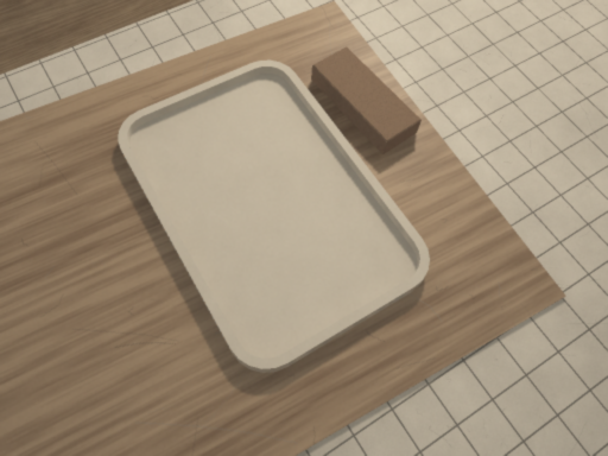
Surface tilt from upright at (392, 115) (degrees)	90
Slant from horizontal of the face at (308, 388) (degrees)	0
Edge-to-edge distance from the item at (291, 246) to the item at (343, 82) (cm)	1.2
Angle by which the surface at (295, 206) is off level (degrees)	0
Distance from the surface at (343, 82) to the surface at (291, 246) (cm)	12.9
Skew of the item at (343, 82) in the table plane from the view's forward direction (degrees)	42
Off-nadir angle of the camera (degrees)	26
